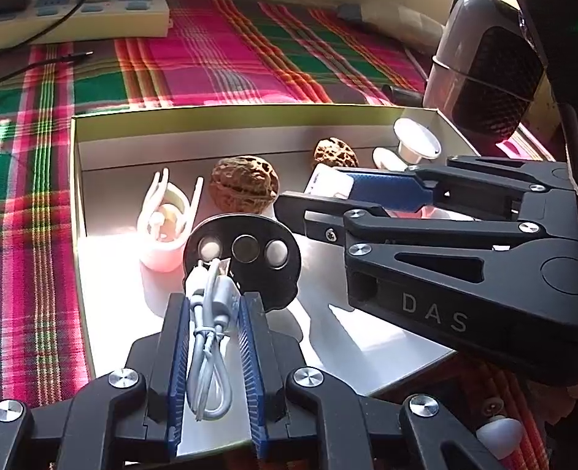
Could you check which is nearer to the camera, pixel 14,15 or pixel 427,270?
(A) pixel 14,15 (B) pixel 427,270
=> (B) pixel 427,270
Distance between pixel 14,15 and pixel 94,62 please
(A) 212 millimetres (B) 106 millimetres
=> (B) 106 millimetres
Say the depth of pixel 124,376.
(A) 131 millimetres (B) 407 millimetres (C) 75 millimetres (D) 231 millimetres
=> (C) 75 millimetres
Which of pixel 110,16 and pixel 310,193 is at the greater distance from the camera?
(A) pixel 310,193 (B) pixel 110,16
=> (B) pixel 110,16
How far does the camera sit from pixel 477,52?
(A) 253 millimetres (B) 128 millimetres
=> (A) 253 millimetres
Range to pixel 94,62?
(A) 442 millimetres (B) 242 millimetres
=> (B) 242 millimetres
